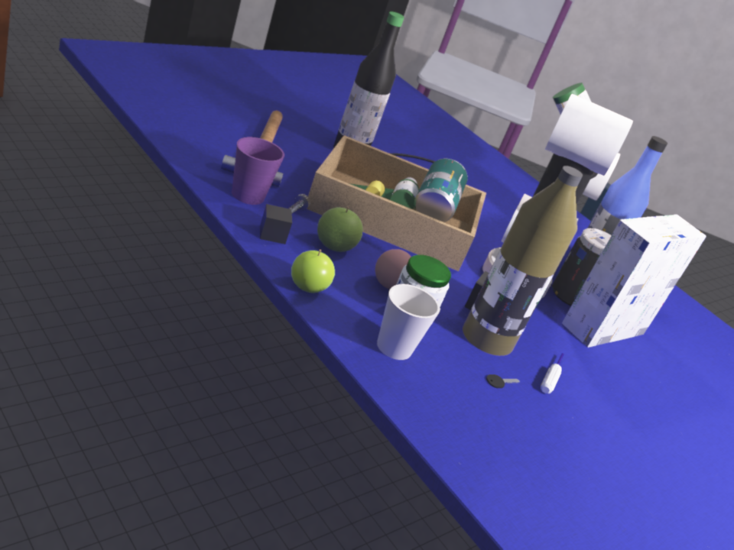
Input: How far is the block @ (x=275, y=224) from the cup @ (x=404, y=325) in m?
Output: 0.31
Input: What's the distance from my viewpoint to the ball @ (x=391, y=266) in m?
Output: 1.31
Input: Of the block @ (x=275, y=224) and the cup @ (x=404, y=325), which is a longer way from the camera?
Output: block
